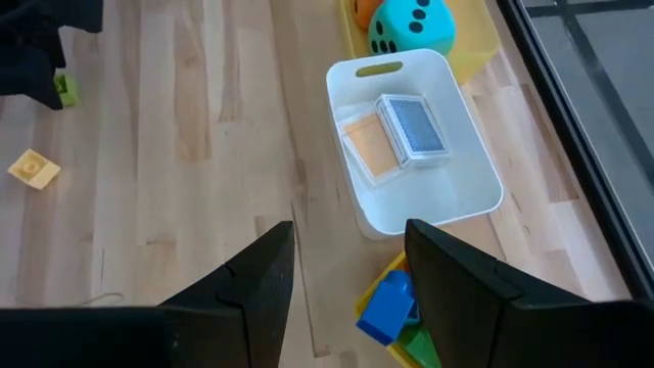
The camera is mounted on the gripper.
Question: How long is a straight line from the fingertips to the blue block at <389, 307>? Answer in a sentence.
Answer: It's 187 millimeters.

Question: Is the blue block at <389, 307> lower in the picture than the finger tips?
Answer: Yes.

